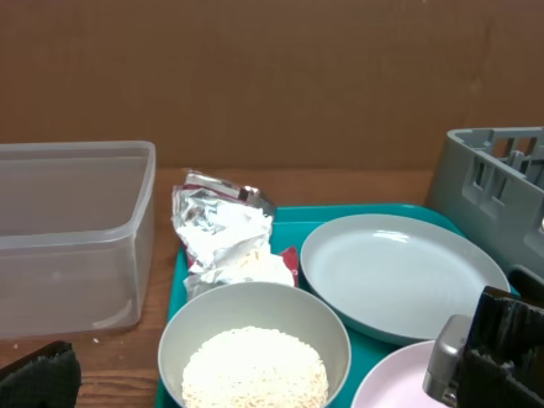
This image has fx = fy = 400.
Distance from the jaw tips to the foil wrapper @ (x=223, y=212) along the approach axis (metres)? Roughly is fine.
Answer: 0.28 metres in the pointing direction.
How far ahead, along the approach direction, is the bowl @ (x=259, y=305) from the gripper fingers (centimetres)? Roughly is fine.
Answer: 17 centimetres.
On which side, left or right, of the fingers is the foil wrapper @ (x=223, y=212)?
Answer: From what I can see, left.
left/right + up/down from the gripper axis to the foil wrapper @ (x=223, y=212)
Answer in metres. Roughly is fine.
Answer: Move 0.05 metres to the left and 0.09 metres down.
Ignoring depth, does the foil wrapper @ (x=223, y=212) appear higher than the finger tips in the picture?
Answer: Yes.
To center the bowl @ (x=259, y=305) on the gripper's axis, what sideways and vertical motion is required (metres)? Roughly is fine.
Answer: The alignment correction needed for the bowl @ (x=259, y=305) in the tool frame is 0.01 metres to the left and 0.12 metres down.
